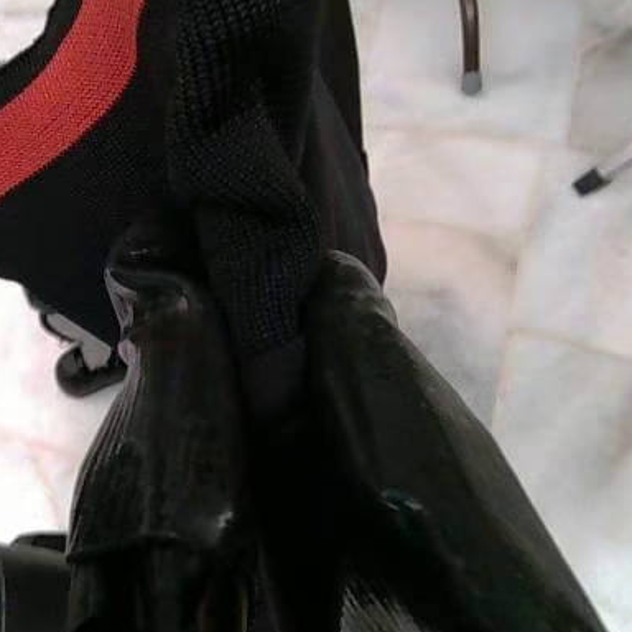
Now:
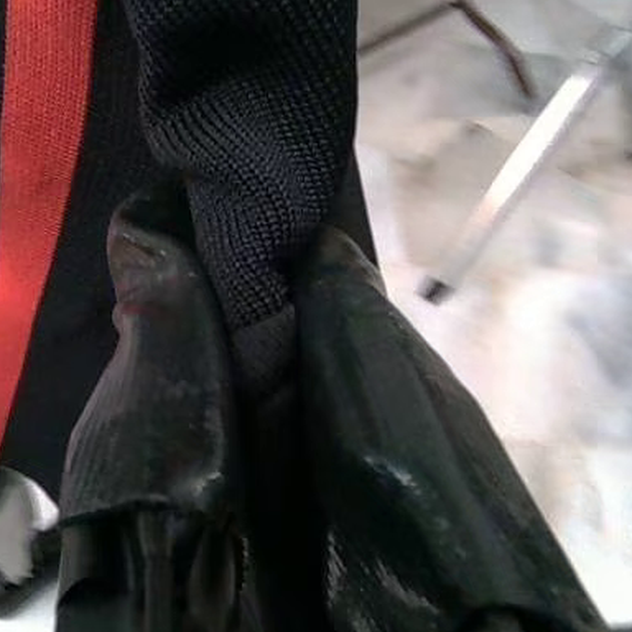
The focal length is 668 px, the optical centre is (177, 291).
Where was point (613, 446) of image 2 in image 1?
out of view
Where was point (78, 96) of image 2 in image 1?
moved
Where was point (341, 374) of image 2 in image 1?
on the gripper
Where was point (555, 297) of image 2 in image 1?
out of view
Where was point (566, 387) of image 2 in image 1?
out of view
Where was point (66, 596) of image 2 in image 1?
on the gripper
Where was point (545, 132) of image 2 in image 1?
out of view
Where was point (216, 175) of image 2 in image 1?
on the gripper
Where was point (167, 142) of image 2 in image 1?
on the gripper
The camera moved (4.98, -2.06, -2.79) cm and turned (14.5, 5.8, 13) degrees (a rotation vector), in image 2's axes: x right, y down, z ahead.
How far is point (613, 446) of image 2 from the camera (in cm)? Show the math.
In image 1: out of view, so can't triangulate
Depth: about 79.8 cm
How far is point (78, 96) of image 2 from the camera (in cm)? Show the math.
In image 1: it moved, so can't triangulate
Depth: about 9.5 cm
